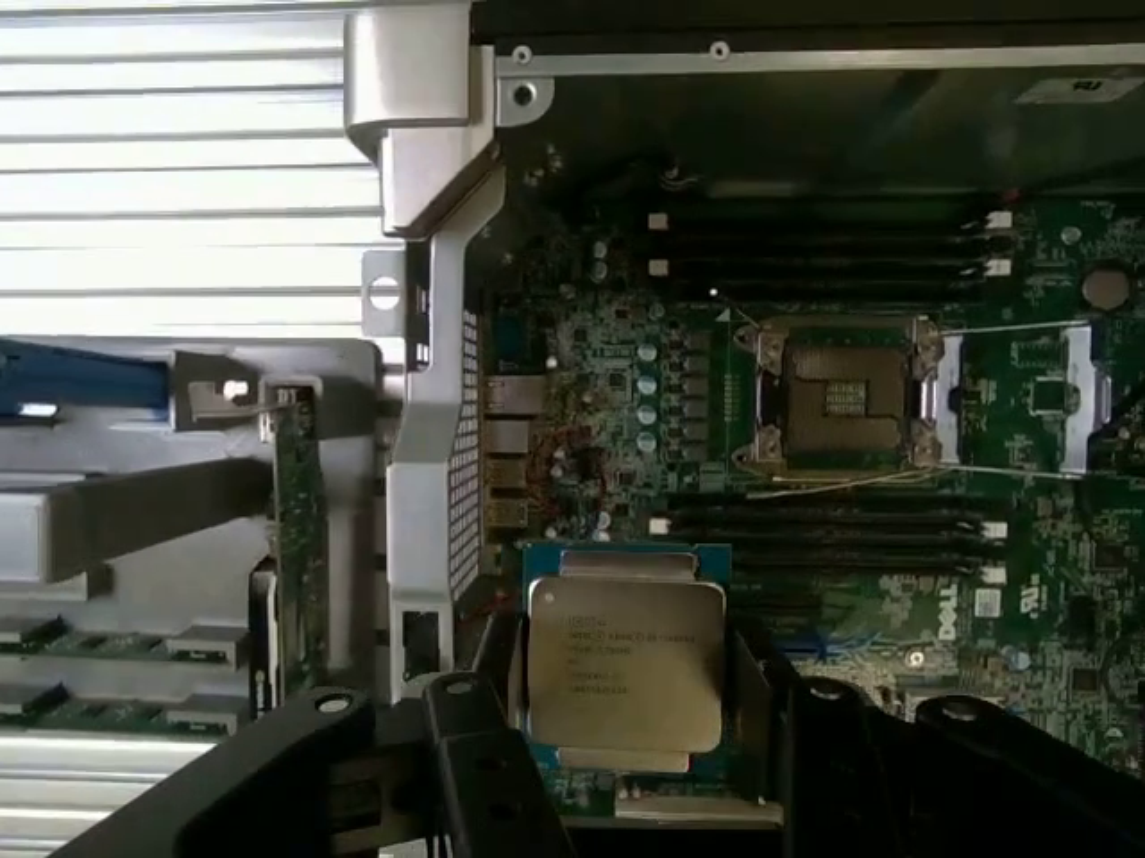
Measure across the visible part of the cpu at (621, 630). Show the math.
Real span ~ 4.1 cm
Edge pixels: (616, 753), (625, 548)
Apparent span = sqrt((625 - 616)**2 + (753 - 548)**2) = 205 px
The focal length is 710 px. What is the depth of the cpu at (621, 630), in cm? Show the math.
Depth = focal length * real span / apparent span = 710 * 4.1 / 205 = 14.2 cm
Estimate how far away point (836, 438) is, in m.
0.323
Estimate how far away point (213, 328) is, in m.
0.361
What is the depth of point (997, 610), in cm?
32.7
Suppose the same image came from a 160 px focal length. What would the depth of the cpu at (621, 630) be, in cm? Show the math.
Depth = focal length * real span / apparent span = 160 * 4.1 / 205 = 3.2 cm
